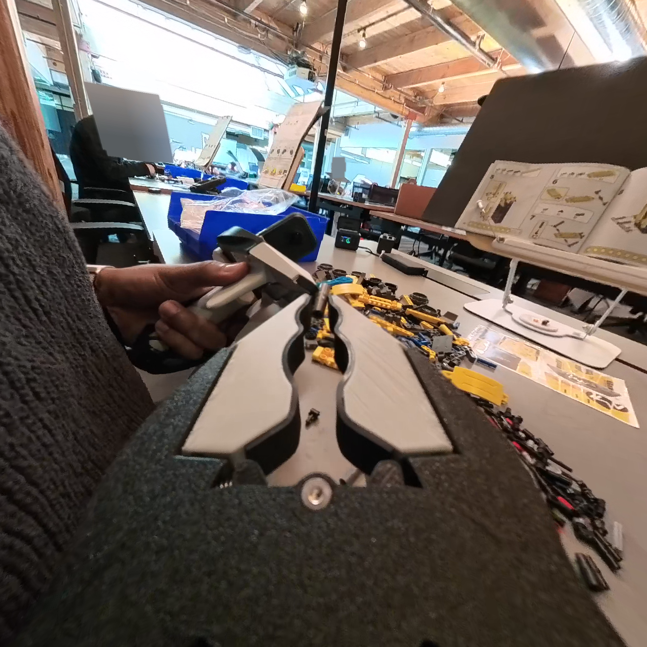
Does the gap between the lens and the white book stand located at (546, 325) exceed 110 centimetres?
No
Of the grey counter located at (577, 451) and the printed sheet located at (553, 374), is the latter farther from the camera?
Yes
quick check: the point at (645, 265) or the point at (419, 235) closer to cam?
The point at (645, 265)
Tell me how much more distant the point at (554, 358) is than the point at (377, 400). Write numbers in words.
Thirty-three centimetres
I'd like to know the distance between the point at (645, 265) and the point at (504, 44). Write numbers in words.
Four hundred forty-two centimetres
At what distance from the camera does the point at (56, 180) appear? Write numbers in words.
One hundred forty centimetres
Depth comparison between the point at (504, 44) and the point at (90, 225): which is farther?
The point at (504, 44)
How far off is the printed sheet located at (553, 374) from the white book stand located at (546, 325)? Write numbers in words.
Eighteen centimetres
